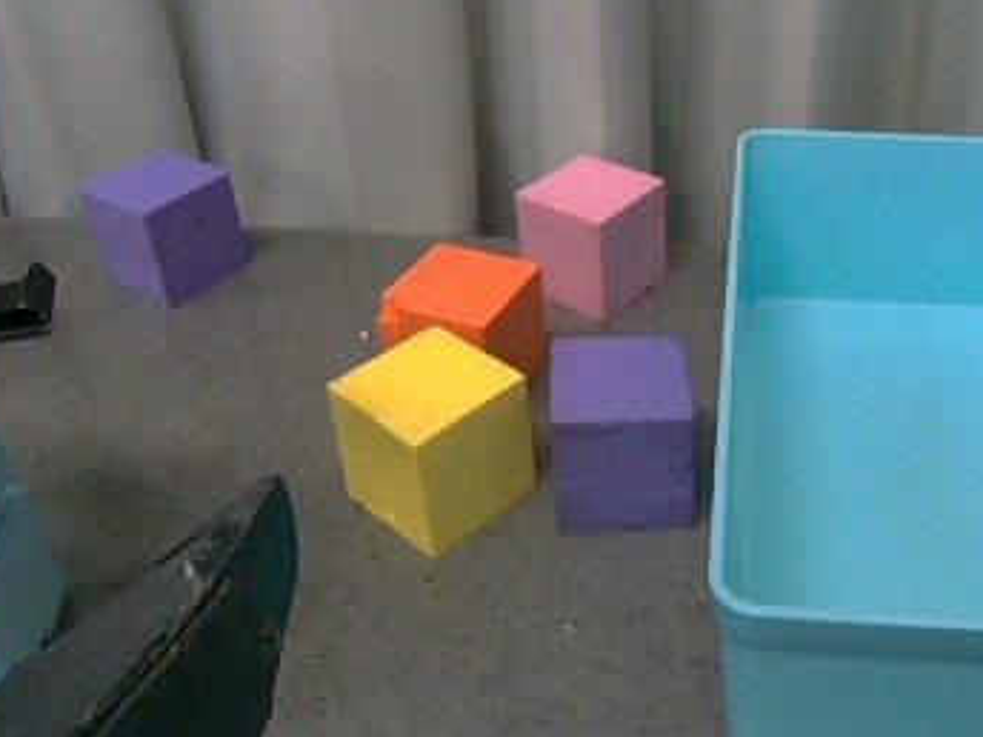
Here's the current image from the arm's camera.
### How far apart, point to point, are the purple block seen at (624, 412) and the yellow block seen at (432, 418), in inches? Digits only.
3.0

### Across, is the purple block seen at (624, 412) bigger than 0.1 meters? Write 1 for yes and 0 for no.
0

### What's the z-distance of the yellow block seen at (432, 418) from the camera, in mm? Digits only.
452

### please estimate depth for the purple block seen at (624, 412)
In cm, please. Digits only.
45.6

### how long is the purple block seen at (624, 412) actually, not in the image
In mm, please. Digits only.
81

